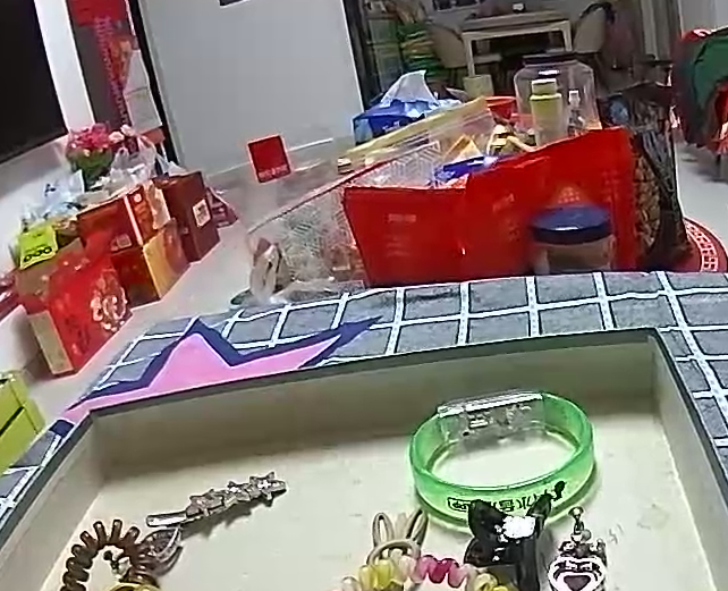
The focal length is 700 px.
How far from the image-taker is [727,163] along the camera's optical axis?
2745mm

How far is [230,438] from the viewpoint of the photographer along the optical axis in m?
0.341

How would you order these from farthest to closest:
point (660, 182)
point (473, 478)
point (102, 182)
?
point (102, 182), point (660, 182), point (473, 478)

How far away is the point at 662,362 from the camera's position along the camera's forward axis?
27.7 centimetres

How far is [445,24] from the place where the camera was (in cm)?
568.3

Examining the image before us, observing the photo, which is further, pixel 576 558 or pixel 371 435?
pixel 371 435

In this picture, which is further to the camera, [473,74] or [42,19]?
[473,74]

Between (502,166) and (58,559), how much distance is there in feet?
2.031

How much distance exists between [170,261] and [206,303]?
44.0cm

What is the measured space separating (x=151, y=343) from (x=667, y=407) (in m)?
0.388

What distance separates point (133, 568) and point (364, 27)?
5281mm

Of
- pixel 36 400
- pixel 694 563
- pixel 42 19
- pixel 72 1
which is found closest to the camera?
pixel 694 563

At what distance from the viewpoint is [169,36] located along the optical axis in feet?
15.464

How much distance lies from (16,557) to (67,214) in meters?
2.623

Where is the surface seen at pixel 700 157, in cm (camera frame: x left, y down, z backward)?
(-148.7, -71.3, -292.9)

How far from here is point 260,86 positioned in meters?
4.823

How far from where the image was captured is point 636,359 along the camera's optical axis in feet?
0.968

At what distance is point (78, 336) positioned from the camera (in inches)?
87.62

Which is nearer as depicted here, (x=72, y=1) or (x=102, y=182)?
(x=102, y=182)

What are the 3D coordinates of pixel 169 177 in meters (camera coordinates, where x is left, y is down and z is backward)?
(0.870, -0.557, -3.032)

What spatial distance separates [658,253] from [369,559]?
81.0 centimetres

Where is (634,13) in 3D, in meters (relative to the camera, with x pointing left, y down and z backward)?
(-2.111, -2.540, -5.328)

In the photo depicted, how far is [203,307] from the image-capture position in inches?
94.55
